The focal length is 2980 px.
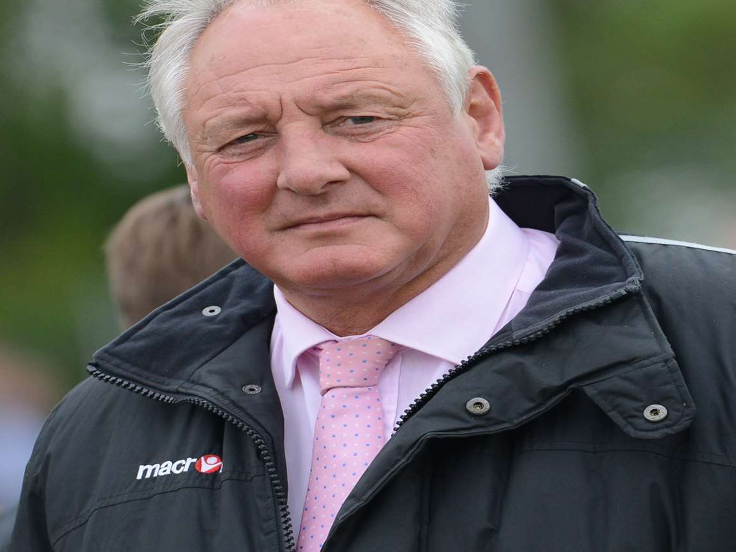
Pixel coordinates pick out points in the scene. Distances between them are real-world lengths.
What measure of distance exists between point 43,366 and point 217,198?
22.7 metres

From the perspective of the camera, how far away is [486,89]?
5957mm

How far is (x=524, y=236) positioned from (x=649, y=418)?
1347 mm

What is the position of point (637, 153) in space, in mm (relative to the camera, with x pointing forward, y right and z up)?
(46428, 4208, 1912)

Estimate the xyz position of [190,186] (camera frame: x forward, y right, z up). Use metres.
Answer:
(6.39, -0.38, 0.19)

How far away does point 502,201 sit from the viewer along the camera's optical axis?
6199 millimetres

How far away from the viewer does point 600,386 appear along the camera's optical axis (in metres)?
4.76

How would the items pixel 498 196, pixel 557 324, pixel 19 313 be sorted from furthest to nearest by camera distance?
pixel 19 313
pixel 498 196
pixel 557 324

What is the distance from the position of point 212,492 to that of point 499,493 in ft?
2.27

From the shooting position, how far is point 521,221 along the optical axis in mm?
6206

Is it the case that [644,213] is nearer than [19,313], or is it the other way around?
[19,313]

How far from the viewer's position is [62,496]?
573cm

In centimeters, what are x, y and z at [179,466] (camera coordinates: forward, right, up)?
(545, -34, -35)

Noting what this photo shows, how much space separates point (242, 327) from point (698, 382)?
1.40 meters

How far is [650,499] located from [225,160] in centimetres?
129

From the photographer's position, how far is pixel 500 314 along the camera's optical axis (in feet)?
18.1

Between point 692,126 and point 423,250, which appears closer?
point 423,250

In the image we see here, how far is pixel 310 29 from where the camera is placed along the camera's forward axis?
5.43m

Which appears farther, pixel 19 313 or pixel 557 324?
pixel 19 313

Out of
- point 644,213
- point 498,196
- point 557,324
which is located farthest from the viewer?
point 644,213

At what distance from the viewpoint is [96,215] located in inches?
1422

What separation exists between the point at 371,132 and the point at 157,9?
96cm

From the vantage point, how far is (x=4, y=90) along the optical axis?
1403 inches
